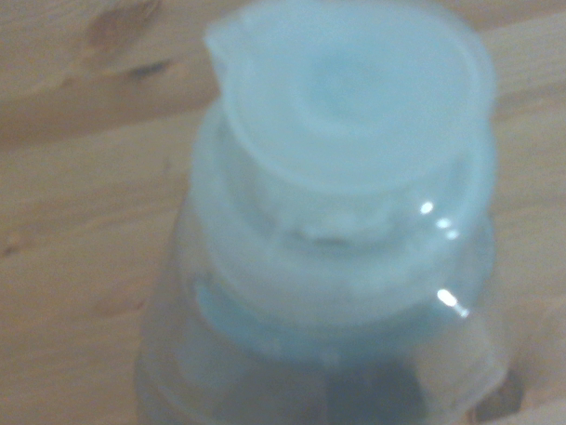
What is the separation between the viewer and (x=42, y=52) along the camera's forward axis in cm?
35.1

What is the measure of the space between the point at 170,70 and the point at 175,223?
101 millimetres

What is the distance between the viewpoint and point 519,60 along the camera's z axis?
13.09 inches

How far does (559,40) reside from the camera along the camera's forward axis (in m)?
0.34

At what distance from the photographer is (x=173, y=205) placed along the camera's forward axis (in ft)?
1.01

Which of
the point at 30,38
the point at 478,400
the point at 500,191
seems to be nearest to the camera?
the point at 478,400

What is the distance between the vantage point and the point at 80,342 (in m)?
0.28

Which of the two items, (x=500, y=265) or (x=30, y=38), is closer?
(x=500, y=265)

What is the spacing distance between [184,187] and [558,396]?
0.698 ft

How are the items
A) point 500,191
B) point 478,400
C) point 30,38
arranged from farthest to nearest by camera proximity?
point 30,38 → point 500,191 → point 478,400

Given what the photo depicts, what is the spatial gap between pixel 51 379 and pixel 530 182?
0.27 m

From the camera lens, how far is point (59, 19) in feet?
1.18

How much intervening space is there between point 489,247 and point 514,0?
162mm

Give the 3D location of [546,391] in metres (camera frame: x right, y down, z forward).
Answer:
(0.123, 0.083, 0.266)

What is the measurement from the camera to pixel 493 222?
0.30 m

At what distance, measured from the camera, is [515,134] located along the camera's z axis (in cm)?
31.5

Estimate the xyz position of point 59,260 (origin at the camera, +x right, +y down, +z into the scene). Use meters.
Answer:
(-0.119, 0.026, 0.300)

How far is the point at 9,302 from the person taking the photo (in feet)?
0.96

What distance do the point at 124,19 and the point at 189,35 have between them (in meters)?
0.04

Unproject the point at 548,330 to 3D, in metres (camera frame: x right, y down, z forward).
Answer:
(0.129, 0.057, 0.276)

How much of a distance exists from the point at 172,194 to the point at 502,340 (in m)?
0.18

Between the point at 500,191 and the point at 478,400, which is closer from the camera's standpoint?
the point at 478,400
